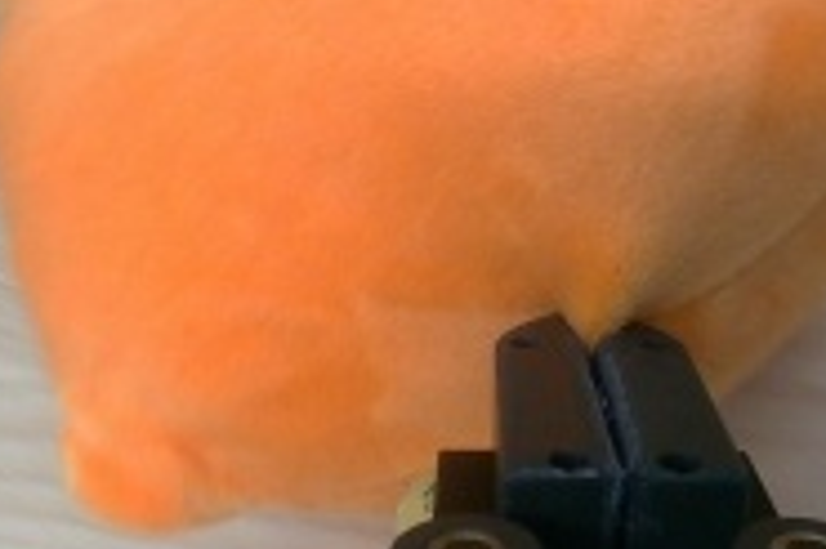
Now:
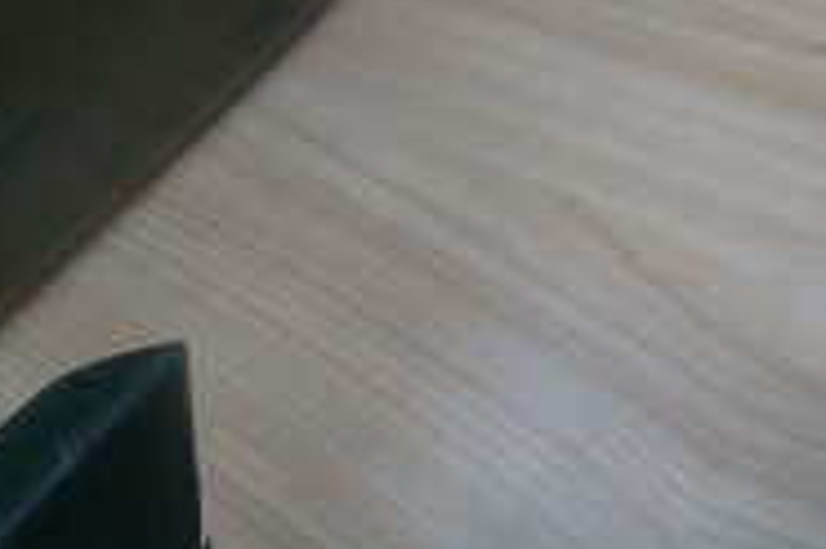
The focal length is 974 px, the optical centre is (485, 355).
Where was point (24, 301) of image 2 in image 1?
out of view
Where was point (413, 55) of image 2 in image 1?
out of view
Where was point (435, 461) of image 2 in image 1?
out of view
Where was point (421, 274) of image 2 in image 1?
out of view
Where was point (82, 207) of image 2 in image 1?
out of view
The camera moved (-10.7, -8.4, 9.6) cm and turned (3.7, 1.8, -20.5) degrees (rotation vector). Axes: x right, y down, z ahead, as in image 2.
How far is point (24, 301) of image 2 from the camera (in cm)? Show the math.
In image 1: out of view, so can't triangulate
Estimated depth ≈ 17.0 cm
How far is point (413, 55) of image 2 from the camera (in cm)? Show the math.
In image 1: out of view, so can't triangulate
Estimated depth ≈ 19.5 cm
